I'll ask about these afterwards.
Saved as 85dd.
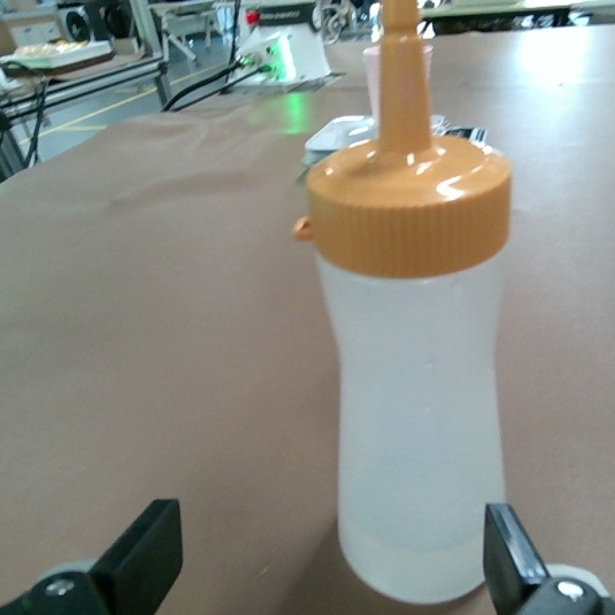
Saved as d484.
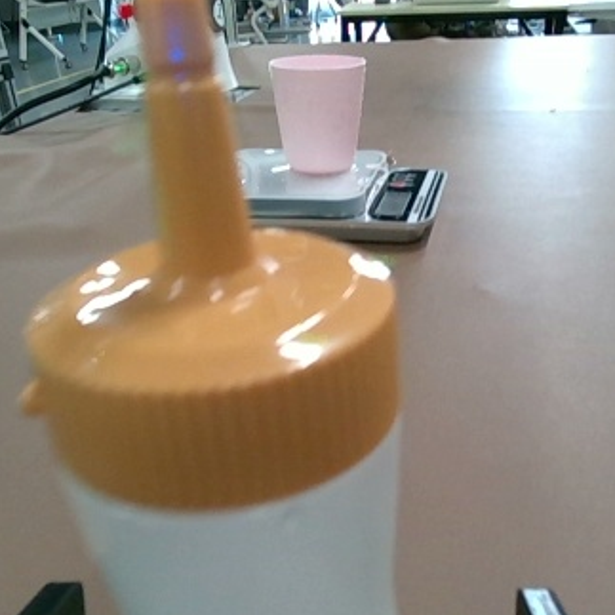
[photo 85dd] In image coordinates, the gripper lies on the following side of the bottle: left.
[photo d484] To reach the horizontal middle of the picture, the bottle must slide right.
